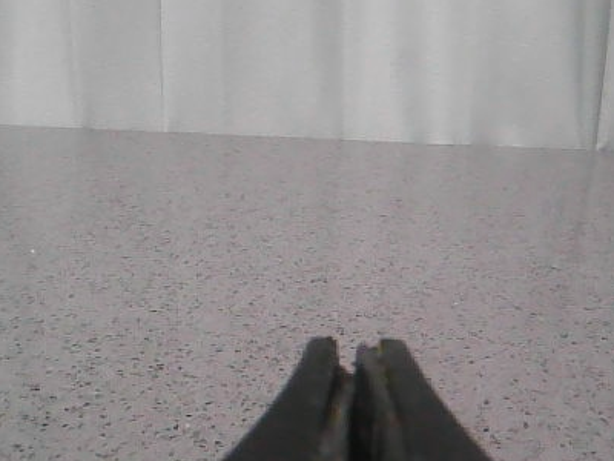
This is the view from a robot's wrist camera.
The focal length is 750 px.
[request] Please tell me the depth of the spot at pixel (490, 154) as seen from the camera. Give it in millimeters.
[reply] Close to 730 millimeters.
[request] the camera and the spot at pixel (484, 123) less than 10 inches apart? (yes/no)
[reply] No.
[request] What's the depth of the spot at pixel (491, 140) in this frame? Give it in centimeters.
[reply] 77.8 centimeters from the camera.
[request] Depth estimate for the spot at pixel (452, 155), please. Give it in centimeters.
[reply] 72.1 centimeters, roughly.
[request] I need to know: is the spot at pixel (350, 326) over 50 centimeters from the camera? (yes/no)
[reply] No.
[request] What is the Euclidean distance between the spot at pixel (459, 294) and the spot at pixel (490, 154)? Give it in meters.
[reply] I get 0.351 meters.
